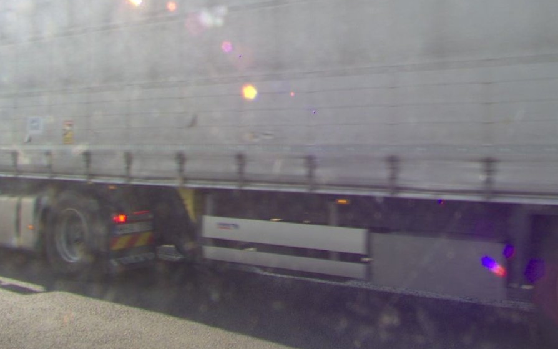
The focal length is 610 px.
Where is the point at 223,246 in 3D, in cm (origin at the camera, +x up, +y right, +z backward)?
(-79, -62, -726)

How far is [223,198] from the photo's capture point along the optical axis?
257 inches

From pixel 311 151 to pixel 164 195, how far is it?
9.54ft

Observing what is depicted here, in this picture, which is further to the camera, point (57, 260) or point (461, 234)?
point (57, 260)

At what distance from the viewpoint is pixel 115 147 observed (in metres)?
6.83

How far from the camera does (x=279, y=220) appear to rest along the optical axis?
20.3ft

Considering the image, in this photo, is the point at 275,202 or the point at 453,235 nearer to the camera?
the point at 453,235

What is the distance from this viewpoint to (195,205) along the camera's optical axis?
7143mm

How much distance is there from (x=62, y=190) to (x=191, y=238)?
1997 millimetres

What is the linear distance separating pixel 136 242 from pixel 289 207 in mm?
1861

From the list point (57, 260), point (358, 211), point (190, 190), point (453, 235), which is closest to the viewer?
point (453, 235)

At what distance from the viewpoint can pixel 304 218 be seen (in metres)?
5.88

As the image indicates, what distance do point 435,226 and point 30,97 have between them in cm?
526

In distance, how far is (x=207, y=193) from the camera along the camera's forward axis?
255 inches

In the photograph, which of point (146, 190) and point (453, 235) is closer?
point (453, 235)

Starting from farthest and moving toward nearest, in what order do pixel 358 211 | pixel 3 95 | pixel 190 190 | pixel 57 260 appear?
1. pixel 57 260
2. pixel 3 95
3. pixel 190 190
4. pixel 358 211

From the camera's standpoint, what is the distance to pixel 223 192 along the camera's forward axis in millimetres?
6478

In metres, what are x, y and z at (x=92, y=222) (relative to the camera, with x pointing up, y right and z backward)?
(-0.53, -2.12, -7.46)

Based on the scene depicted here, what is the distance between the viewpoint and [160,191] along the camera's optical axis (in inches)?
298

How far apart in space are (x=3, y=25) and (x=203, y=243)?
148 inches

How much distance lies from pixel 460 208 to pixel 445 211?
4.9 inches

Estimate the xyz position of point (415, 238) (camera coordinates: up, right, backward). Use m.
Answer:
(-0.62, 1.36, -6.02)

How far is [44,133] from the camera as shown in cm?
760
